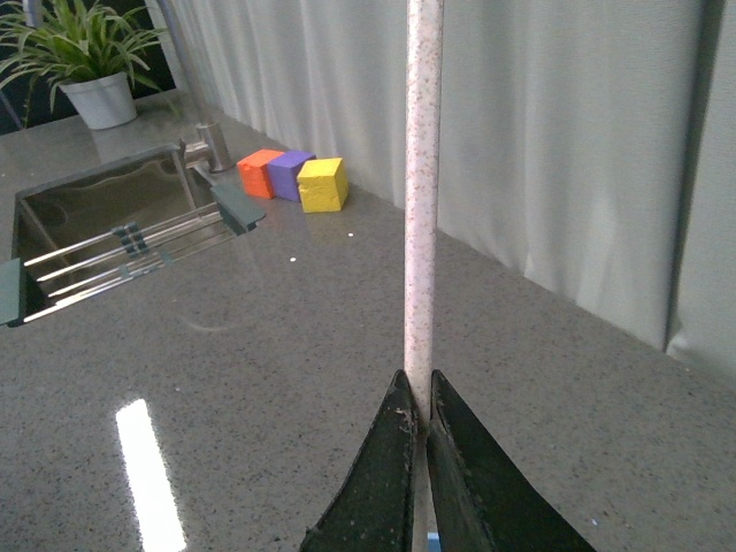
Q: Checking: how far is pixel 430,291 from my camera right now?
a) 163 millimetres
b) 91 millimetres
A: b
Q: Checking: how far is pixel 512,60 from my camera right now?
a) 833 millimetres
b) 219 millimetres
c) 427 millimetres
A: c
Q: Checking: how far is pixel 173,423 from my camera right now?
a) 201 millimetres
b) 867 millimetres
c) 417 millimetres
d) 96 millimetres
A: c
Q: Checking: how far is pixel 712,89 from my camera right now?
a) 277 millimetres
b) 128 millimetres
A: a
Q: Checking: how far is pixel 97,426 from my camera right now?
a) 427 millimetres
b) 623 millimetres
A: a
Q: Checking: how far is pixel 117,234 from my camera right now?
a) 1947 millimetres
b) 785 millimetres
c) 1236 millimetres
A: b
